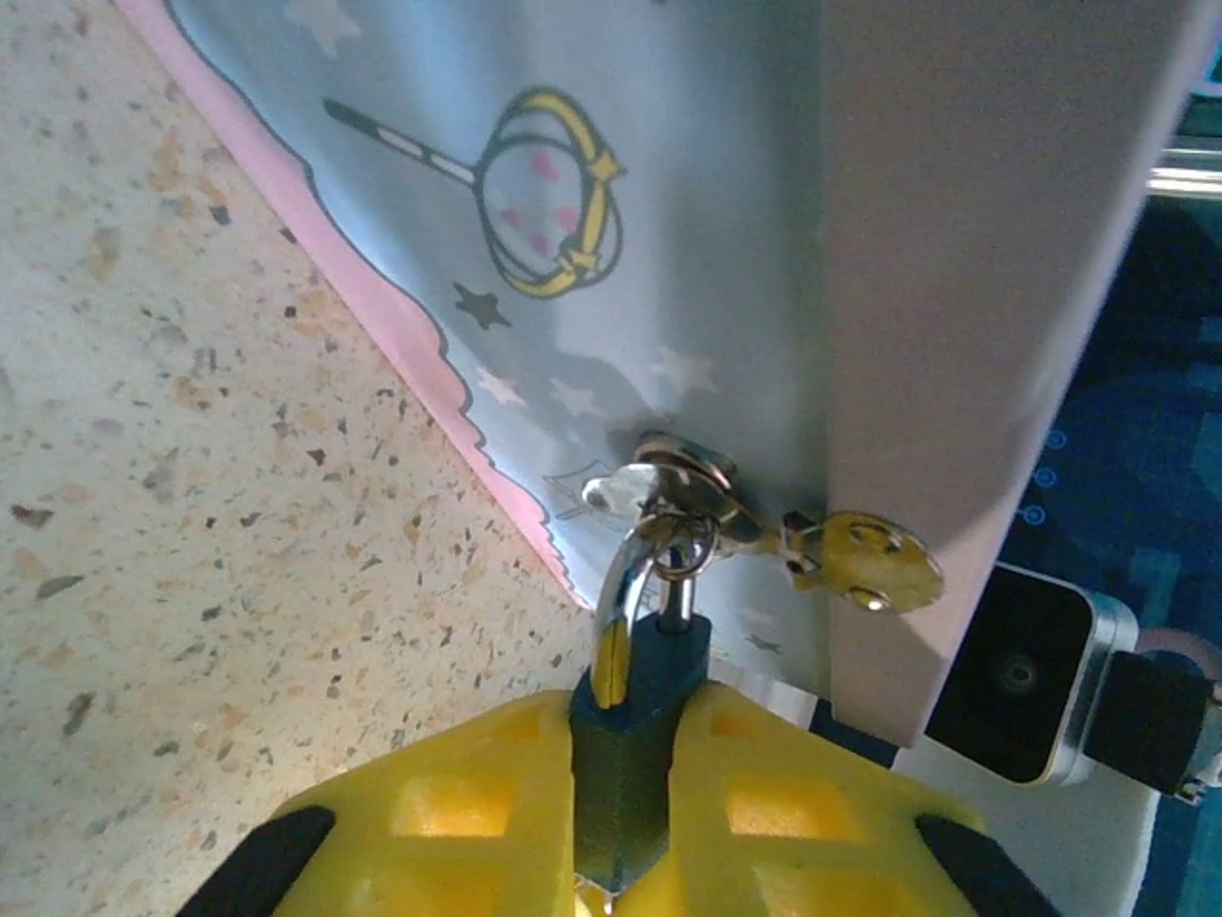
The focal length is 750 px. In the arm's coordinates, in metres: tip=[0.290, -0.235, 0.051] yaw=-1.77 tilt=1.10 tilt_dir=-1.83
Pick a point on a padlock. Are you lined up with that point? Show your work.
Padlock: at (623, 776)
Where the gripper would land if it went straight down: (377, 626)
Offset right in the image ≈ -0.009 m (measured parallel to the ground, though from here the point appears right of the landing spot)
Offset up in the image ≈ 0.006 m (measured parallel to the ground, though from here the point appears below the landing spot)
Image right, in the arm's axes = (cos(yaw), sin(yaw)) = (cos(-1.77), sin(-1.77)) = (-0.198, -0.980)
Image up, in the arm's axes = (-sin(yaw), cos(yaw)) = (0.980, -0.198)
Move = offset right × image right + offset up × image up = -0.009 × (-0.198, -0.980) + 0.006 × (0.980, -0.198) = (0.008, 0.008) m
Target = tip + move = (0.290, -0.235) + (0.008, 0.008) = (0.298, -0.227) m
Length of the move = √(0.008² + 0.008²) = 0.011 m
Lined up (within 0.02 m)? 0.011 < 0.02, so yes
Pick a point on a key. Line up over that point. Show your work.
Key: at (869, 564)
Where the gripper would land if it went straight down: (377, 626)
Offset right in the image ≈ 0.014 m
Offset up in the image ≈ 0.025 m
Image right, in the arm's axes = (cos(yaw), sin(yaw)) = (cos(-1.77), sin(-1.77)) = (-0.198, -0.980)
Image up, in the arm's axes = (-sin(yaw), cos(yaw)) = (0.980, -0.198)
Move = offset right × image right + offset up × image up = 0.014 × (-0.198, -0.980) + 0.025 × (0.980, -0.198) = (0.022, -0.019) m
Target = tip + move = (0.290, -0.235) + (0.022, -0.019) = (0.312, -0.254) m
Length of the move = √(0.022² + (-0.019)²) = 0.029 m
Lined up to begin with (within 0.02 m)? 0.029 ≥ 0.02, so no
